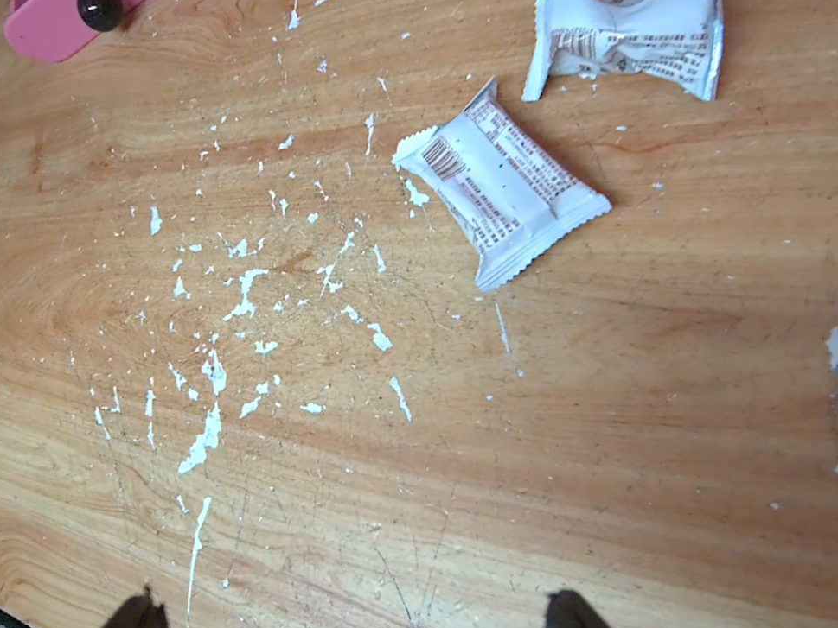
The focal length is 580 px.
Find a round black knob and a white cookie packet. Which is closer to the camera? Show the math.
Round black knob: at (100, 0), depth ≈ 40.6 cm
White cookie packet: at (509, 191), depth ≈ 22.4 cm
Compare the depths: 22.4 < 40.6
Closer: white cookie packet
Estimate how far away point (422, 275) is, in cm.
25.6
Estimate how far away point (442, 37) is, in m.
0.279
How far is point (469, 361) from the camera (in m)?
0.236
